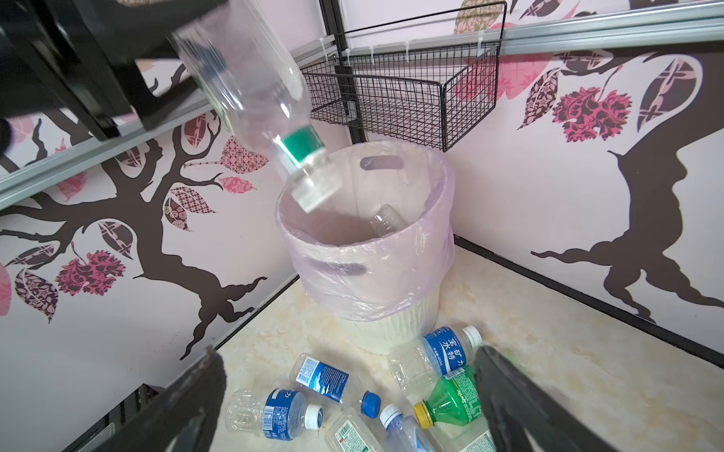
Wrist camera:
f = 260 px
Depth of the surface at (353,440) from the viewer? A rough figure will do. It's about 38 cm away.
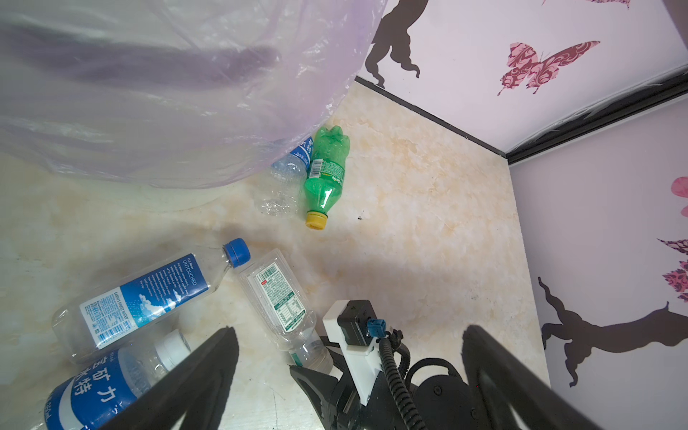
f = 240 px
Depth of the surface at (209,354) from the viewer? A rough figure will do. It's about 8 cm away.
